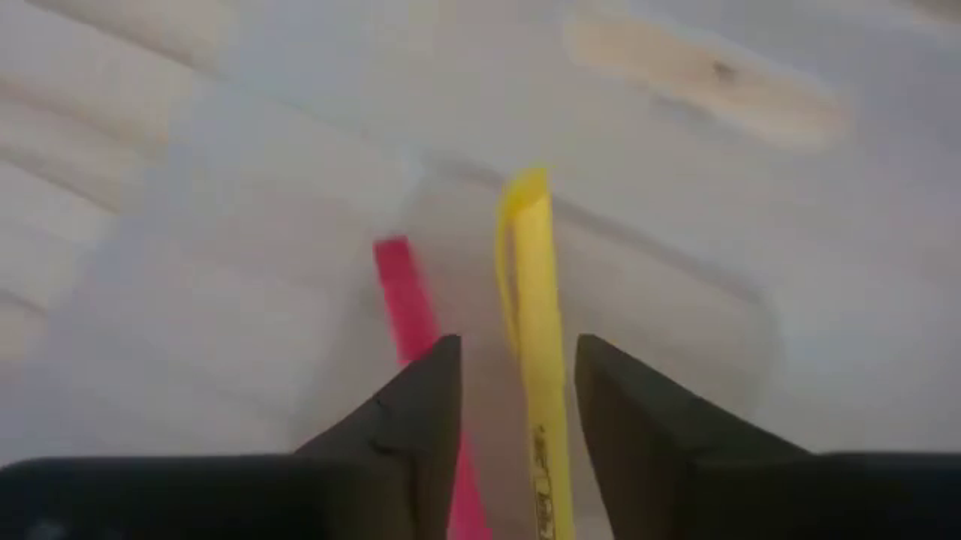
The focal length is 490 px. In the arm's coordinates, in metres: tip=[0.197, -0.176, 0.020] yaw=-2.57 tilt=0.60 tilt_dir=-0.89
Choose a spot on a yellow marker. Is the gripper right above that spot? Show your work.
Yellow marker: at (532, 321)
Spot straight below the gripper: (521, 362)
Offset right in the picture ≈ 0.003 m
Offset up in the picture ≈ 0.011 m
Picture right, in the arm's axes = (cos(yaw), sin(yaw)) = (cos(-2.57), sin(-2.57)) = (-0.841, -0.541)
Picture up, in the arm's axes = (-sin(yaw), cos(yaw)) = (0.541, -0.841)
Move = offset right * picture right + offset up * picture up = 0.003 * (-0.841, -0.541) + 0.011 * (0.541, -0.841) = (0.003, -0.011) m
Target = tip + move = (0.197, -0.176) + (0.003, -0.011) = (0.200, -0.187) m
Distance to move = sqrt(0.003^2 + (-0.011)^2) = 0.011 m
Lined up (within 0.02 m)? 0.011 < 0.02, so yes
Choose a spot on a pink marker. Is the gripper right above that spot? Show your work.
Pink marker: at (406, 291)
Spot straight below the gripper: (521, 362)
Offset right in the picture ≈ -0.034 m
Offset up in the picture ≈ 0.021 m
Picture right, in the arm's axes = (cos(yaw), sin(yaw)) = (cos(-2.57), sin(-2.57)) = (-0.841, -0.541)
Picture up, in the arm's axes = (-sin(yaw), cos(yaw)) = (0.541, -0.841)
Move = offset right * picture right + offset up * picture up = -0.034 * (-0.841, -0.541) + 0.021 * (0.541, -0.841) = (0.040, 0.001) m
Target = tip + move = (0.197, -0.176) + (0.040, 0.001) = (0.237, -0.175) m
Distance to move = sqrt(0.040^2 + 0.001^2) = 0.040 m
Lined up (within 0.02 m)? 0.040 >= 0.02, so no
